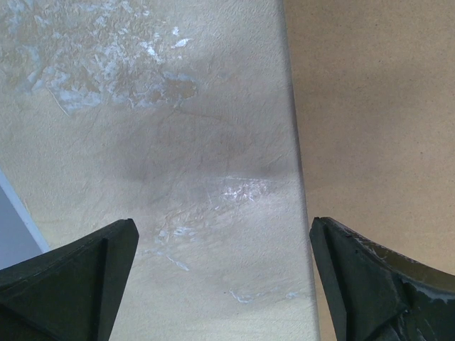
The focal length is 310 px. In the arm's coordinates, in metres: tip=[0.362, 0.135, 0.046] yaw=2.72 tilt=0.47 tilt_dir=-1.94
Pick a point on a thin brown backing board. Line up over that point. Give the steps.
Thin brown backing board: at (415, 70)
Where the gripper would land: (229, 197)
Offset right in the picture ≈ 0.093 m
Offset up in the picture ≈ 0.070 m
Picture right, in the arm's axes = (cos(yaw), sin(yaw)) = (cos(2.72), sin(2.72)) = (-0.912, 0.409)
Picture up, in the arm's axes = (-sin(yaw), cos(yaw)) = (-0.409, -0.912)
Move = offset right · picture right + offset up · picture up = 0.093 · (-0.912, 0.409) + 0.070 · (-0.409, -0.912) = (-0.113, -0.026) m
New position = tip + move = (0.362, 0.135) + (-0.113, -0.026) = (0.249, 0.109) m
Distance to move = √((-0.113)² + (-0.026)²) = 0.116 m
Lined up to begin with (within 0.02 m)? 0.116 ≥ 0.02, so no
